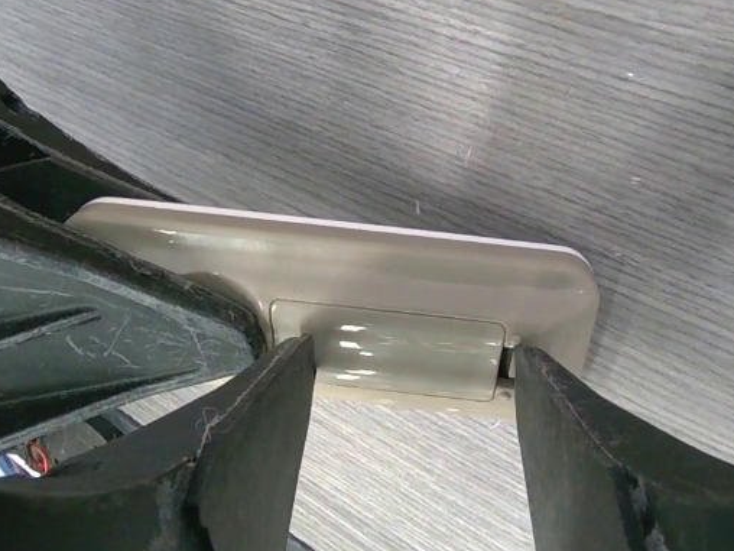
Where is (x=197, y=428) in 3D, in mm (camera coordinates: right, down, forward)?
(-24, 22, 93)

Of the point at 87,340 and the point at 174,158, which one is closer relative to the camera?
the point at 87,340

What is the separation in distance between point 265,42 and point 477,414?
124 millimetres

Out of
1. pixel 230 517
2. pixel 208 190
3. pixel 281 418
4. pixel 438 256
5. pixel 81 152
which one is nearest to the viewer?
pixel 230 517

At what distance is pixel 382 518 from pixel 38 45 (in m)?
0.227

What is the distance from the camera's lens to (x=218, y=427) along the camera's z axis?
9.2 cm

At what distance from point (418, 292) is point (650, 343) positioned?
0.201 feet

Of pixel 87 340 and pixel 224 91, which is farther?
pixel 224 91

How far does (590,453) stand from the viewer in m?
0.080

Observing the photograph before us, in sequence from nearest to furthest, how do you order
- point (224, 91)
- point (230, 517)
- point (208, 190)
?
point (230, 517) → point (224, 91) → point (208, 190)

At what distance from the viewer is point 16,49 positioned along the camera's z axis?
0.866 feet

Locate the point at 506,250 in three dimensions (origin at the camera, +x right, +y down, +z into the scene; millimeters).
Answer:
(33, -6, 143)

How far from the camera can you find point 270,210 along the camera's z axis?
214mm

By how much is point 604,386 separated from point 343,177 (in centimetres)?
9.7

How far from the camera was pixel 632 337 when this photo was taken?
15.4cm

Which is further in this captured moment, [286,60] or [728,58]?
[286,60]

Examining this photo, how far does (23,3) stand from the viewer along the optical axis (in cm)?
25.0

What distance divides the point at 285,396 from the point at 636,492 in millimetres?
72

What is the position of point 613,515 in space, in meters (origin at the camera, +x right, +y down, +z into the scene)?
(0.028, 0.027, 0.068)

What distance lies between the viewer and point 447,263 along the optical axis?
143 millimetres

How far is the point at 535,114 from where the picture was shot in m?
0.148

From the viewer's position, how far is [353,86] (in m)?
0.176

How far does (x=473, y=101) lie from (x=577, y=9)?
3.3cm
